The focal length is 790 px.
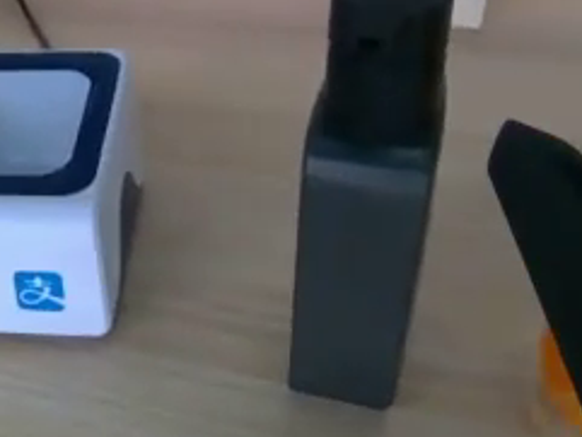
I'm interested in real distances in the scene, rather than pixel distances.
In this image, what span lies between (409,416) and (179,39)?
0.307 m

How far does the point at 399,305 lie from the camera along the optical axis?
247 millimetres

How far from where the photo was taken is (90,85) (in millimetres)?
327

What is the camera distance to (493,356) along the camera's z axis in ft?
1.023

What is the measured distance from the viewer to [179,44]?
0.503 meters

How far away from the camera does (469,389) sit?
299 mm

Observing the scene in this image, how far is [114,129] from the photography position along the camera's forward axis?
30.9 centimetres

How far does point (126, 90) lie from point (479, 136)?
0.184 meters

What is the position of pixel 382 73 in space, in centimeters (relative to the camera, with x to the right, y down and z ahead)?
(2.3, -3.8, 21.5)

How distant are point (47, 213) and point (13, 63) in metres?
0.101

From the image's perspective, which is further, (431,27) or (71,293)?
(71,293)

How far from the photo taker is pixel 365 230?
0.229 m

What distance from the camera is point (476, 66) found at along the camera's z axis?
482 millimetres

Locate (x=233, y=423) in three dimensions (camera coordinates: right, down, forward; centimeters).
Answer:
(-2.1, 7.1, 28.2)

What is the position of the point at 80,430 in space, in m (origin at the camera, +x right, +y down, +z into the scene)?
(-0.073, 0.074, 0.275)

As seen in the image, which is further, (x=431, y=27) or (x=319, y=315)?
(x=319, y=315)

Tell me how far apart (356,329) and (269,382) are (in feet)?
0.175

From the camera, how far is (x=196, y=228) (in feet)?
1.176

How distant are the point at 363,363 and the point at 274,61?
0.262 metres

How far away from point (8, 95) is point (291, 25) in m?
0.249

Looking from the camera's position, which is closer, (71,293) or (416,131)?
(416,131)
